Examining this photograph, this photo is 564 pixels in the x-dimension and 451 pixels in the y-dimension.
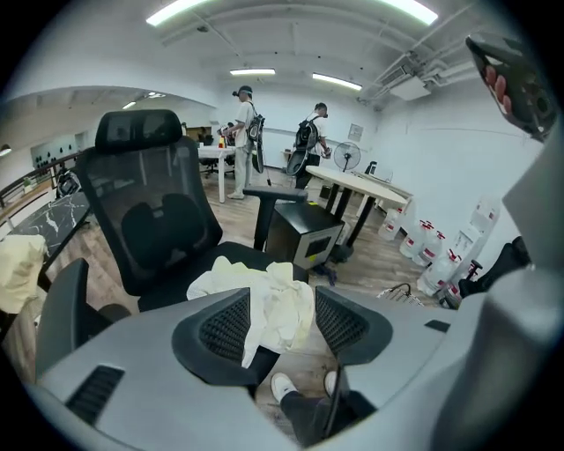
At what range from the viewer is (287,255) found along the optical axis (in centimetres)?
95.0

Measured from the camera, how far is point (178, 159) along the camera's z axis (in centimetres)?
48.7

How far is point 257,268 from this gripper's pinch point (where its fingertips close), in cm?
46.6

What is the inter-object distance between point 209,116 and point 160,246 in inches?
268.89

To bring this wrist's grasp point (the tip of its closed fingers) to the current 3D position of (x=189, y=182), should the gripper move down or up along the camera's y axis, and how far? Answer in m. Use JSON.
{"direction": "up", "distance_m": 0.233}

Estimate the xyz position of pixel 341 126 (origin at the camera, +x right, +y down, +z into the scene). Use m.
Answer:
(2.369, -3.761, 4.328)

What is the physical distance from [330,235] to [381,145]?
5.022 meters

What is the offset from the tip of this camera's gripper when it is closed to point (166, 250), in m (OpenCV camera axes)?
(-0.486, 0.068, 0.333)

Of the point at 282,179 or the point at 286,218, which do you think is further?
the point at 282,179

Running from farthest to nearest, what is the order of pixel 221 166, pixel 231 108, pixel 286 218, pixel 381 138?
1. pixel 231 108
2. pixel 381 138
3. pixel 221 166
4. pixel 286 218

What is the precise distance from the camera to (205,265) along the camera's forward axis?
0.525 meters

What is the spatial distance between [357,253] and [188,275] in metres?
1.789

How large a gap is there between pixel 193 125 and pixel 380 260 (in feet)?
24.234

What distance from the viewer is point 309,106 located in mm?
4103

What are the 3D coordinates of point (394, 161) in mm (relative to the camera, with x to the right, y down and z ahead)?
(3268, -1736, 2970)

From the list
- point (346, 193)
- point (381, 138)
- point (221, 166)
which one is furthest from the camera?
point (381, 138)

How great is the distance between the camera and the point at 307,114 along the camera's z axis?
4283 millimetres

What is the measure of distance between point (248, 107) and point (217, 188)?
170.7 cm

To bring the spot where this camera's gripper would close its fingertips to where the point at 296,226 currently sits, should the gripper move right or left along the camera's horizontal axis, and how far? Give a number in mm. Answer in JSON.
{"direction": "right", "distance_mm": 89}

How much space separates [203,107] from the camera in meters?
3.975

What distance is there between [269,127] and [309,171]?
4974 millimetres

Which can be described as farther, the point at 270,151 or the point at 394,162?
the point at 270,151

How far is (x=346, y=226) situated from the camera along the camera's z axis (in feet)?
4.907

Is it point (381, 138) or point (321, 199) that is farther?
point (381, 138)

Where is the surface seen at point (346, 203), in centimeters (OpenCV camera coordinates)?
(65.7, -17.7, 125.3)

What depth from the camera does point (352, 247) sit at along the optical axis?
63.28 inches

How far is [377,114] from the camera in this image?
3.727 m
